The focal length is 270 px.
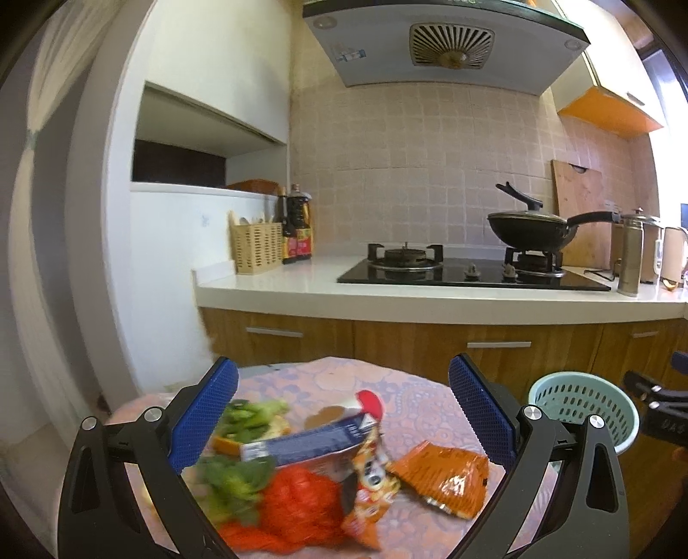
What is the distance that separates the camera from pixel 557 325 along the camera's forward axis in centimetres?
40.5

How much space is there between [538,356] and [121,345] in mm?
840

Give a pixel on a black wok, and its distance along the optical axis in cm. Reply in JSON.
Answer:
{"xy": [533, 230], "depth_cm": 54.9}

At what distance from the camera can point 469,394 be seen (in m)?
0.09

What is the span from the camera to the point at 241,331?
23.11 inches

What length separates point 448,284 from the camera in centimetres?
52.2

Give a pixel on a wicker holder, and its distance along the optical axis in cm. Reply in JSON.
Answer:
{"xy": [256, 247], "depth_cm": 71.1}

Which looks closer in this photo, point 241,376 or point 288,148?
point 241,376

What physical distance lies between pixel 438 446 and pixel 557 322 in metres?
0.36

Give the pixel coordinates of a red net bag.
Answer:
(297,508)

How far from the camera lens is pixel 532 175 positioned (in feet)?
2.62

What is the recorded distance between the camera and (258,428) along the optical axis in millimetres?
267

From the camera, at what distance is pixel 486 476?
179 millimetres

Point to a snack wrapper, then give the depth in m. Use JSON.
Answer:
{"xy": [370, 473], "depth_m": 0.188}

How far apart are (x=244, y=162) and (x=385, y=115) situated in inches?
26.00

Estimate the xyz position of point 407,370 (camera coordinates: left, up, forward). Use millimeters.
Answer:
(-130, -176, 510)

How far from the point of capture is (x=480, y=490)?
0.532 feet

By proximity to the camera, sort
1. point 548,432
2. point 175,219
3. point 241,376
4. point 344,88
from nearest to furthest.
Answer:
1. point 548,432
2. point 241,376
3. point 175,219
4. point 344,88

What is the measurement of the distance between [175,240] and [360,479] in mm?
580

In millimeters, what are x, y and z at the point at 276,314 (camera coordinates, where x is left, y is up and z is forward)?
(144, -63, 547)

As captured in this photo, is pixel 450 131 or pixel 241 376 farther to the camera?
pixel 450 131

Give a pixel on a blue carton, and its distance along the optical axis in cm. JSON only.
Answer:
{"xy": [310, 439], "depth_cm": 21.1}

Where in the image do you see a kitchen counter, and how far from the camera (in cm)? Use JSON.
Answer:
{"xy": [430, 297], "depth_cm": 45.0}
